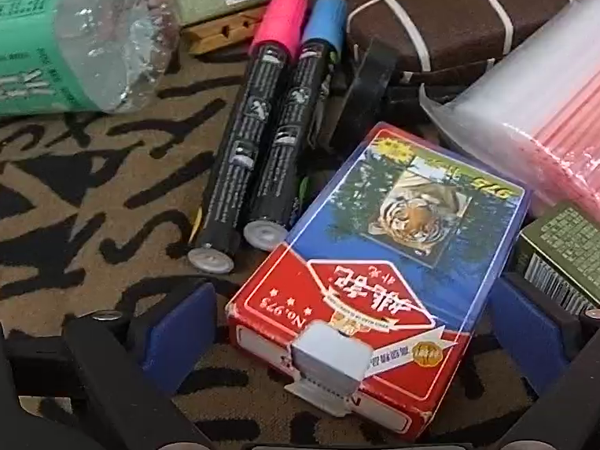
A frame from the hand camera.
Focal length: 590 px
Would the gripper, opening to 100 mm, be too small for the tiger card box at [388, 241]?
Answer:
No.
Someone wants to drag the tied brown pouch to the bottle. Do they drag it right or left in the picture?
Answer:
Left.
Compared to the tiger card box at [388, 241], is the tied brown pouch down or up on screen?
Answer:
Up.
